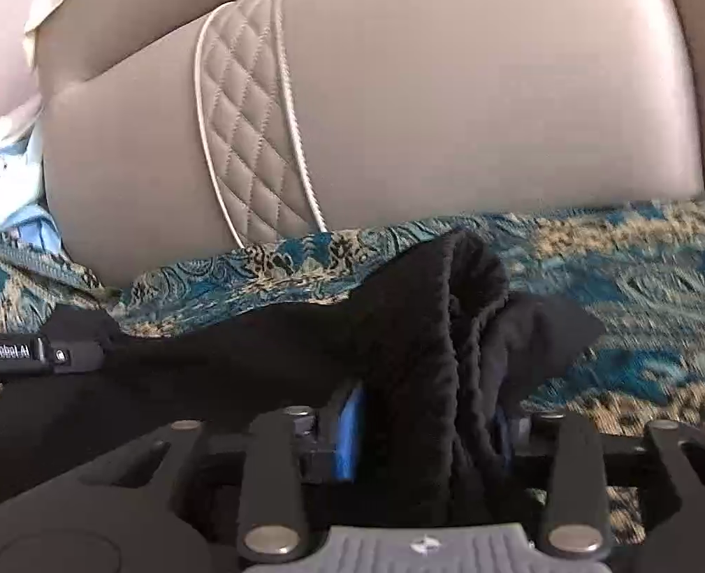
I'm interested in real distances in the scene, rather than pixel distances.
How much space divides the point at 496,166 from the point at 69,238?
18.73 inches

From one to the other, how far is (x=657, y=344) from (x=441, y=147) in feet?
0.729

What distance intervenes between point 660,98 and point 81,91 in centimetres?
57.3

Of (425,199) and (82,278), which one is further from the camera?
(82,278)

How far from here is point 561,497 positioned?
0.211 feet

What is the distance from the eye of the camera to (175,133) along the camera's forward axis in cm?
42.8

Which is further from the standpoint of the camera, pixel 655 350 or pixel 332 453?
pixel 655 350

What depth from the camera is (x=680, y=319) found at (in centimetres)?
17.6

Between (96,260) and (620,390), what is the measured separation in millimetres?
530

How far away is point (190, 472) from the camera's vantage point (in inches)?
3.05

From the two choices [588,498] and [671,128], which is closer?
[588,498]

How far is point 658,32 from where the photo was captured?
282mm

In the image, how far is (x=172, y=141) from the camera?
1.415 ft

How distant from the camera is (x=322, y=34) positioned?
1.170 ft

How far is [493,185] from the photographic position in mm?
349

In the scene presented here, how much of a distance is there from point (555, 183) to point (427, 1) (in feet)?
0.520

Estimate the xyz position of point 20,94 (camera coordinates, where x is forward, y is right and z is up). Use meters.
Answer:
(0.927, -0.753, 0.403)

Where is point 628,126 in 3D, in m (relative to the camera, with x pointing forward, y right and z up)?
(0.307, 0.185, 0.109)

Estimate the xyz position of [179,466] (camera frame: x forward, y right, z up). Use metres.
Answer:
(0.077, -0.028, -0.028)

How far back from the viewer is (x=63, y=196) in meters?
0.537

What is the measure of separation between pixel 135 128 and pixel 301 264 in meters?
0.221

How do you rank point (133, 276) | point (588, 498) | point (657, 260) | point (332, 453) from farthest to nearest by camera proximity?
point (133, 276)
point (657, 260)
point (332, 453)
point (588, 498)

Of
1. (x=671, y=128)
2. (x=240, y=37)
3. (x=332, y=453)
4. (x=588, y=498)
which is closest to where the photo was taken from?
(x=588, y=498)
